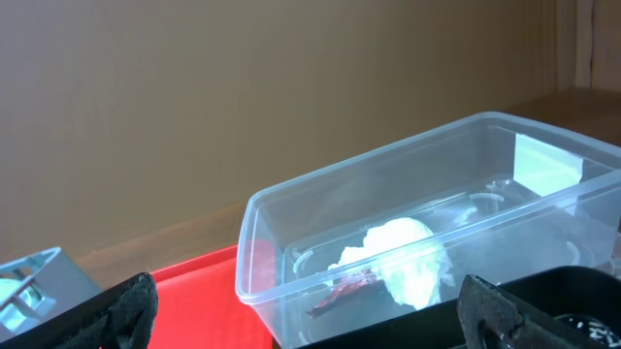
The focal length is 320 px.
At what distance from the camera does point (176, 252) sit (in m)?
0.547

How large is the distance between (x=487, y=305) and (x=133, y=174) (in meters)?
0.656

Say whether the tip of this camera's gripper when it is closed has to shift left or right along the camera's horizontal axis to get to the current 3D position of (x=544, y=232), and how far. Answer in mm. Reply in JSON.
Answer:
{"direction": "right", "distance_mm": 176}

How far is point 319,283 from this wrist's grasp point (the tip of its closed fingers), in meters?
0.141

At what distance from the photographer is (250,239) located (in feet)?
1.014

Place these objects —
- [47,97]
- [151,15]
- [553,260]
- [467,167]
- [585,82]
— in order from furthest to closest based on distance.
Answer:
[585,82] > [47,97] > [151,15] > [467,167] > [553,260]

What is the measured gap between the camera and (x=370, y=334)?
0.243 meters

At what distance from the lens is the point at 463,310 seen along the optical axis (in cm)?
9.3

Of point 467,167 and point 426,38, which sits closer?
point 467,167

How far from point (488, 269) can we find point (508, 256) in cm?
1.8

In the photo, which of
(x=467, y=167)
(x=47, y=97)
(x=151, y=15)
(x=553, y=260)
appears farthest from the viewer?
(x=47, y=97)

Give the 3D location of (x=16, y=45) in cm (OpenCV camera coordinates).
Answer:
(-47.4, -20.9, 50.8)

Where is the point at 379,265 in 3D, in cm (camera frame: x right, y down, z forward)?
(5.2, 6.6, 22.7)

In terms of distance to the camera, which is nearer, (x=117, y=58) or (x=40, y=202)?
(x=117, y=58)

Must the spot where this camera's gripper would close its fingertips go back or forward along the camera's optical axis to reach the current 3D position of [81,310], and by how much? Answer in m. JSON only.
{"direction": "back", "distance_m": 0.027}

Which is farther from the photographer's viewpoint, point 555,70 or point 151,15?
point 555,70

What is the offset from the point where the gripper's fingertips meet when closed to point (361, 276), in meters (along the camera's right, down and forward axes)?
(0.040, 0.041, 0.136)

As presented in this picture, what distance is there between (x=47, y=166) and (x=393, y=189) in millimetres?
633

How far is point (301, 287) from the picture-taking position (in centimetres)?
22.9

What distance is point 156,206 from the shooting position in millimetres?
642

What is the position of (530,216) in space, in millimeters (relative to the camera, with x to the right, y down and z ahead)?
(159, 31, 222)

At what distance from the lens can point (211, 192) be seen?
639 mm

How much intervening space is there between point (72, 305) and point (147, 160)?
268 millimetres

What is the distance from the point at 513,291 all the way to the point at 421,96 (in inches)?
16.85

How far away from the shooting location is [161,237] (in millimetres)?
622

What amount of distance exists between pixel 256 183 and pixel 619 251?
1.725 feet

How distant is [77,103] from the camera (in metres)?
0.551
